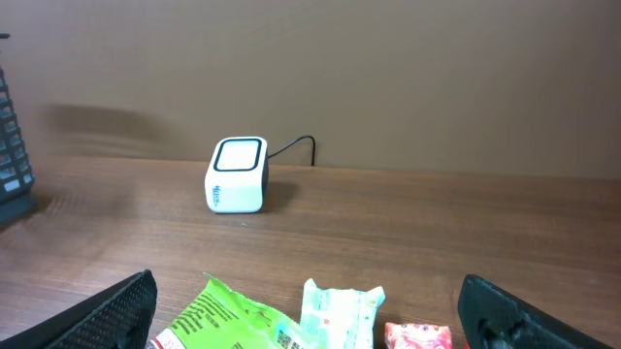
- Which object lies further away from the lens, pixel 556,261 or pixel 481,159?
a: pixel 556,261
b: pixel 481,159
- b
- Determine the additional camera distance of pixel 142,151 over pixel 81,189.
a: 307 millimetres
b: 455 millimetres
c: 208 millimetres
d: 140 millimetres
- d
- Depth estimate for pixel 249,65, please.
a: 592 millimetres
b: 365 millimetres
- a
